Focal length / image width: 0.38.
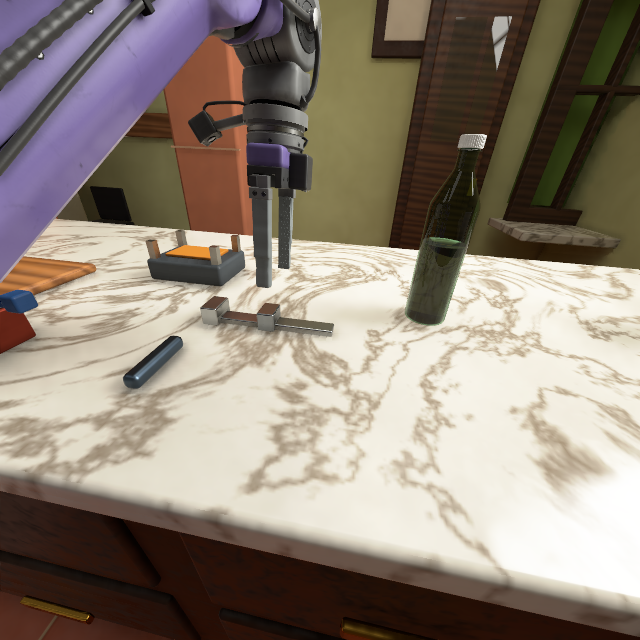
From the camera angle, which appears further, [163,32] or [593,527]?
[593,527]

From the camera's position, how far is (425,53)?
1.83 metres

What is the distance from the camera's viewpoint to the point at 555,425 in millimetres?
317

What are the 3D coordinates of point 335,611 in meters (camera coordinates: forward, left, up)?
(0.389, -0.022, -0.423)

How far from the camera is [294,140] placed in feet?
0.93

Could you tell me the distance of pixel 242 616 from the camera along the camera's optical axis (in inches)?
20.48

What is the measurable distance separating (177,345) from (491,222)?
101.44 inches

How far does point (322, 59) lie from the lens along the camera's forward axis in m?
2.02

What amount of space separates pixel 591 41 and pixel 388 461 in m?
2.71

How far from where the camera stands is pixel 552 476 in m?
0.26

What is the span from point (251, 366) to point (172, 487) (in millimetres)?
170

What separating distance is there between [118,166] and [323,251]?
2.95m

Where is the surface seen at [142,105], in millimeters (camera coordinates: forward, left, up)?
(161, 107, 129)

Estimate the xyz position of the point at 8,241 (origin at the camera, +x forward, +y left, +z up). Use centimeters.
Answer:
(12.2, 14.2, 3.6)

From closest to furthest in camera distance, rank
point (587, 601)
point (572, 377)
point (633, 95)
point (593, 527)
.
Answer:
point (587, 601) → point (593, 527) → point (572, 377) → point (633, 95)

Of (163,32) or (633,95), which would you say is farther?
(633,95)

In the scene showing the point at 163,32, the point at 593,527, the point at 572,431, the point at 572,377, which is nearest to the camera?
the point at 163,32

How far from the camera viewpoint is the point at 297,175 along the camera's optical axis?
298 mm

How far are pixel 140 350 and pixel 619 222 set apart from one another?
2.63m

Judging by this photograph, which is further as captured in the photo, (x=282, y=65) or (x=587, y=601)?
(x=282, y=65)

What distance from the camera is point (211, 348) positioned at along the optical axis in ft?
1.36

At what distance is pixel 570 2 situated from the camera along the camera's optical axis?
5.567ft

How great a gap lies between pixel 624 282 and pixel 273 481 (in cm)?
108.7
